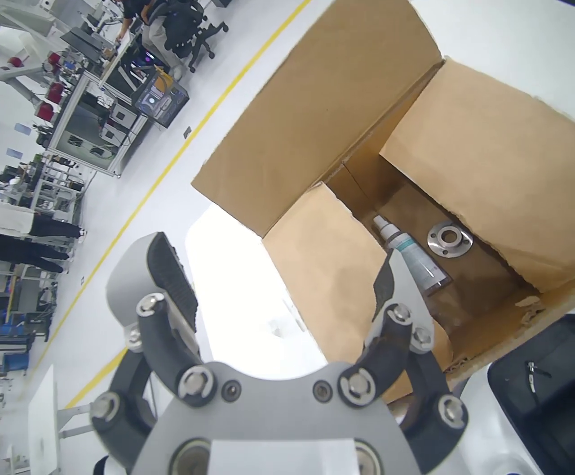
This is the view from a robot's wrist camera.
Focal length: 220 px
Pixel (53, 272) lies at roughly 150.9 inches from the camera.
The direct distance between the bottle near (415, 259) and pixel (302, 80) works out to 10.7 inches.
Of the bottle near (415, 259) and pixel (485, 236), the lower depth value goes to pixel (485, 236).
Taking depth into account, pixel (53, 272) and pixel (412, 217) are 227.9 inches apart.
From the viewpoint, pixel (302, 80) is farther than pixel (395, 459) by approximately 7.3 inches.
